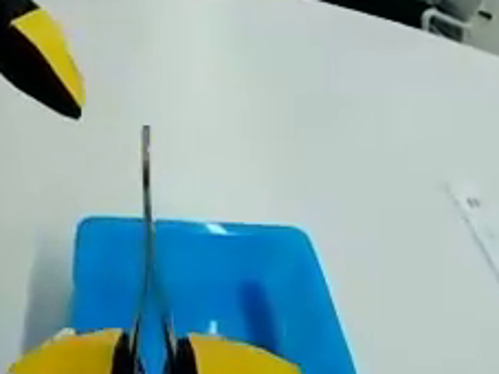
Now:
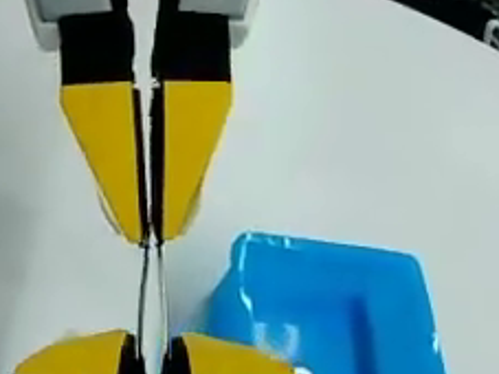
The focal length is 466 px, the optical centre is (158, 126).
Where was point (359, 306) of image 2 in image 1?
[254, 290]
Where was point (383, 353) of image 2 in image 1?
[286, 336]
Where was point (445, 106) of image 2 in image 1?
[360, 86]
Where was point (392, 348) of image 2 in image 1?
[293, 330]
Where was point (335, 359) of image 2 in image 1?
hidden
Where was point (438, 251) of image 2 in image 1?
[355, 226]
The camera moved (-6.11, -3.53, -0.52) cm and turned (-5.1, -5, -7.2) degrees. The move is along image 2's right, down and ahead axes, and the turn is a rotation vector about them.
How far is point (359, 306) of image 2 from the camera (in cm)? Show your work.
Same point in image 1: (254, 290)
Lens distortion: too large to triangulate
Estimated depth ≈ 26.0 cm
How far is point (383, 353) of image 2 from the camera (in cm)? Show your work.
Same point in image 1: (286, 336)
Lens distortion: too large to triangulate
Estimated depth ≈ 23.2 cm
